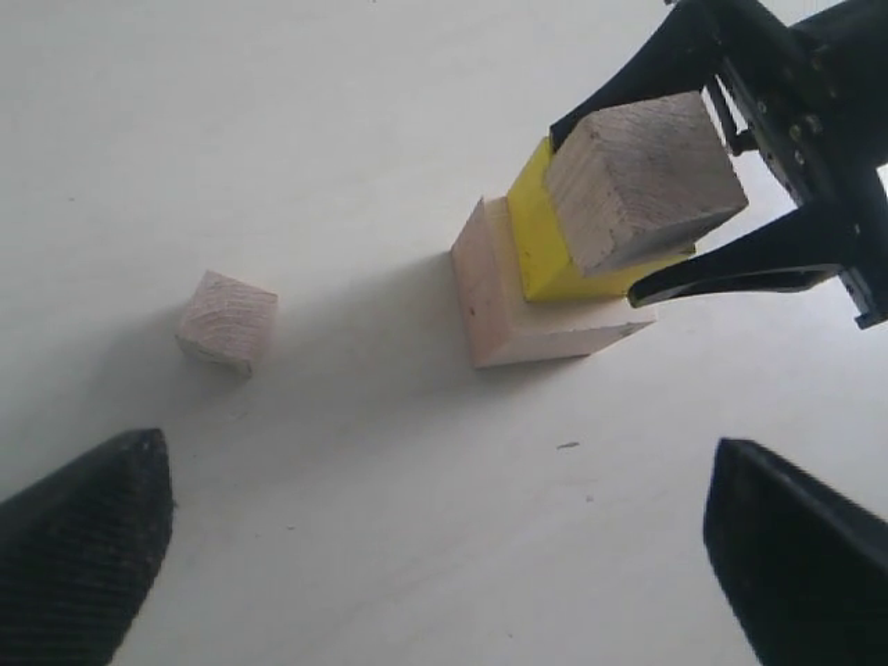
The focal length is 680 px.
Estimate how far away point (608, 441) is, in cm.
41.1
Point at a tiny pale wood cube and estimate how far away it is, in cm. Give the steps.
Pixel: (226, 322)
Edges: (186, 308), (268, 337)
Size in pixels = √((268 - 186)² + (337 - 308)²) = 87 px
Real size ≈ 4.3 cm
Depth = focal length × real size / size in pixels = 680 × 4.3 / 87 = 33.6 cm
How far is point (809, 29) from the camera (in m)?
0.223
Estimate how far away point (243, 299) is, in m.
0.351
